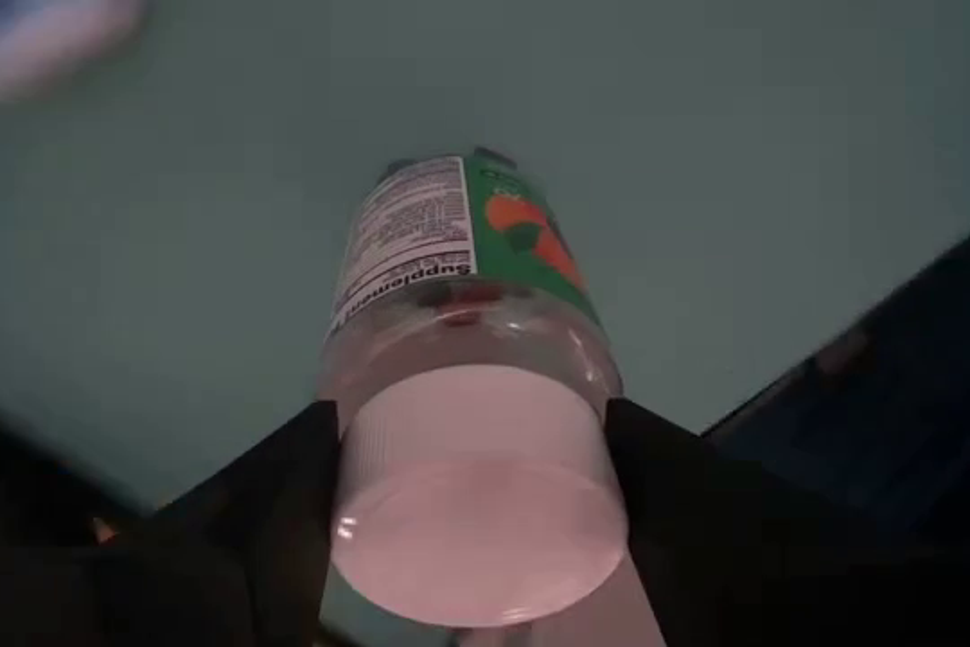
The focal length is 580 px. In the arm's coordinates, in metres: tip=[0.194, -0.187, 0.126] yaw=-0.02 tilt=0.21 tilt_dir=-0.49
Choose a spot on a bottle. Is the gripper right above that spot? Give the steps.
Bottle: at (471, 380)
Going straight down, the gripper lands at: (475, 429)
Gap right in the picture: about -0.004 m
Gap up in the picture: about 0.018 m
Picture right, in the arm's axes = (cos(yaw), sin(yaw)) = (cos(-0.02), sin(-0.02)) = (1.000, -0.020)
Picture up, in the arm's axes = (-sin(yaw), cos(yaw)) = (0.020, 1.000)
Move = gap right * picture right + gap up * picture up = -0.004 * (1.000, -0.020) + 0.018 * (0.020, 1.000) = (-0.004, 0.018) m
Goal = tip + move = (0.194, -0.187) + (-0.004, 0.018) = (0.190, -0.169) m
Distance to move = sqrt((-0.004)^2 + 0.018^2) = 0.018 m
Lined up (within 0.02 m)? 0.018 < 0.02, so yes
